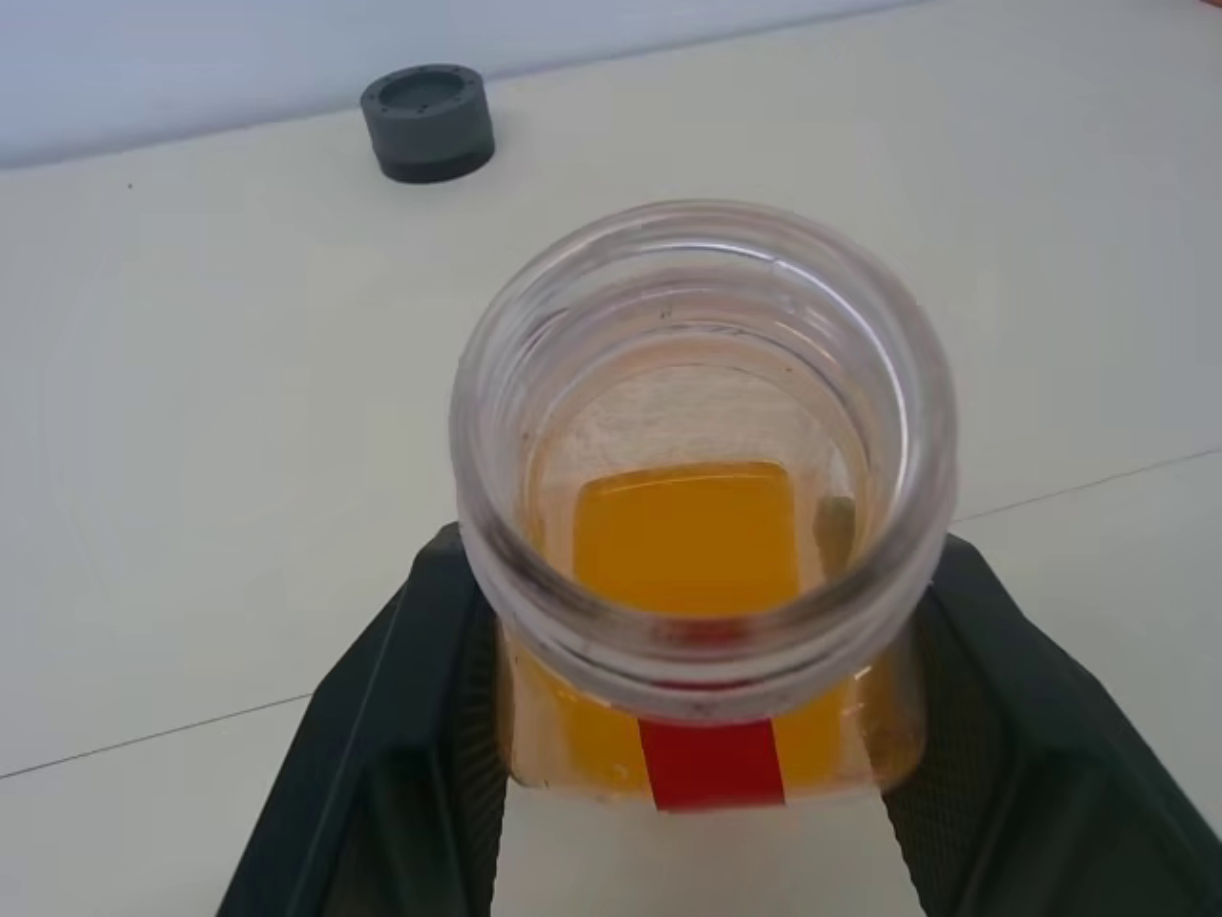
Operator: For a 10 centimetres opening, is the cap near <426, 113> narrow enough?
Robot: Yes
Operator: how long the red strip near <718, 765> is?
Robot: About 1.2 centimetres
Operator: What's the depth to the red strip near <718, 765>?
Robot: About 6.6 centimetres
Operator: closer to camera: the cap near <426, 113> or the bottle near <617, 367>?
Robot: The bottle
